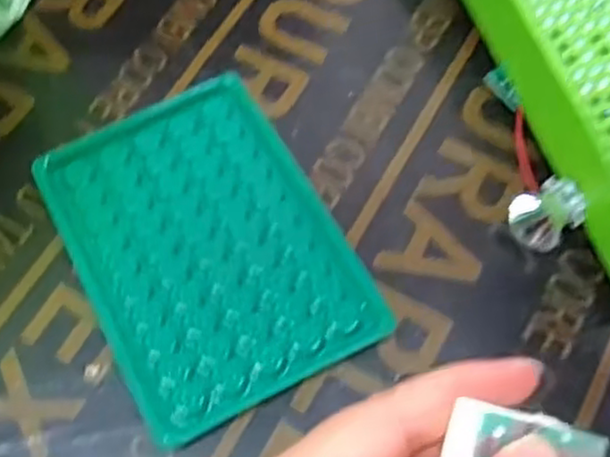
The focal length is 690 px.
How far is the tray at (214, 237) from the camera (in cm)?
26.8
